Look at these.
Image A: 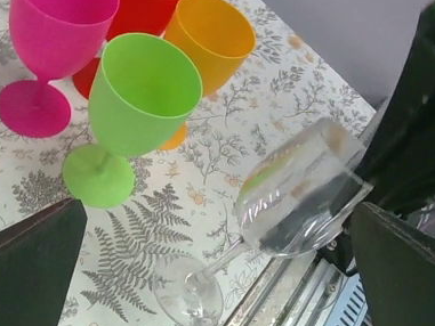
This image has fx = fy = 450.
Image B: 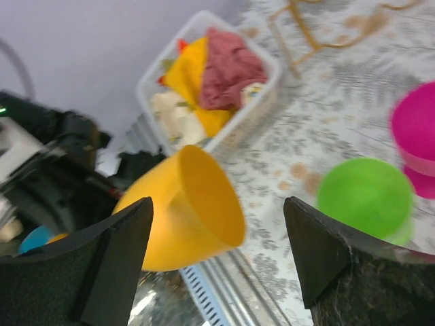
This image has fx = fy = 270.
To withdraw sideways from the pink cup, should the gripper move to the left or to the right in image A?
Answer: right
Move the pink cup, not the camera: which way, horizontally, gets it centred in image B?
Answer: left
